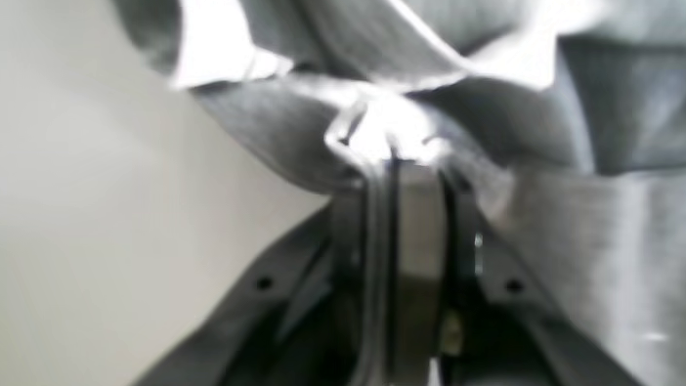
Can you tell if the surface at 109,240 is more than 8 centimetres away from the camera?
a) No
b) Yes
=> b)
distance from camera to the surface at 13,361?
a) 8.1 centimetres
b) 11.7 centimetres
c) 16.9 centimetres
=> c)
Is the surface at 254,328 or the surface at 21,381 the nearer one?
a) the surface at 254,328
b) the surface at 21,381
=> a)
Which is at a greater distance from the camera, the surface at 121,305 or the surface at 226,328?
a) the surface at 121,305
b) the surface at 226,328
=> a)
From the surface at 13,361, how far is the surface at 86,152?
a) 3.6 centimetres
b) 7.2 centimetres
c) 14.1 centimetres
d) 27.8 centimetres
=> b)
